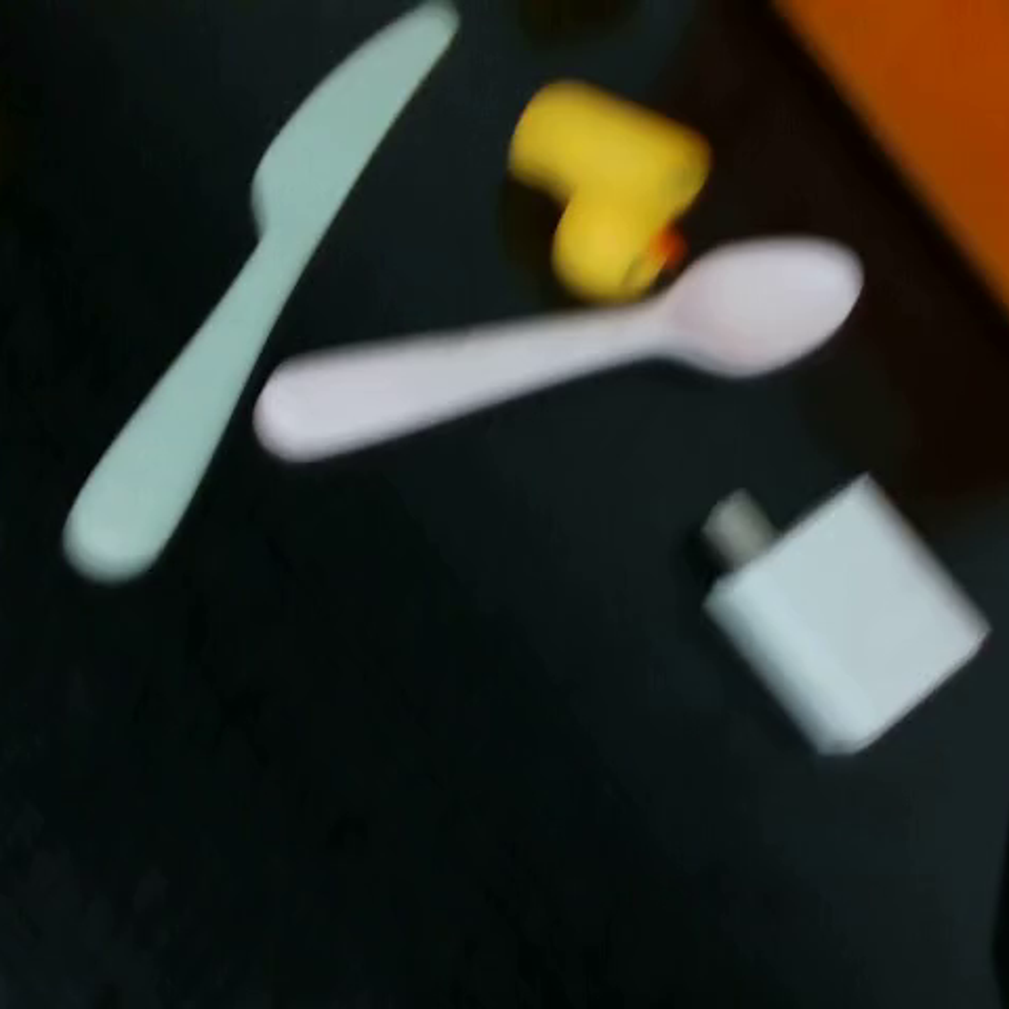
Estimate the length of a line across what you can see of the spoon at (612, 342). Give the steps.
Physical size: about 17.5 cm
Endpoints: (256, 431), (860, 281)
Apparent size = sqrt((860 - 256)^2 + (431 - 281)^2) = 622 px
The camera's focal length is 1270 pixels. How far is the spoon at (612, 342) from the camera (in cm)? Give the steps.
Depth = focal length * physical size / apparent size = 1270 * 17.5 / 622 = 35.7 cm
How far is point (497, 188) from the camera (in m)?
0.355
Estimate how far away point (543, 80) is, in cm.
36.5
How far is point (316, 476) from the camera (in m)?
0.327
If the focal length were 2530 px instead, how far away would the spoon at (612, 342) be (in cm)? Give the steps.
Depth = focal length * physical size / apparent size = 2530 * 17.5 / 622 = 71.2 cm
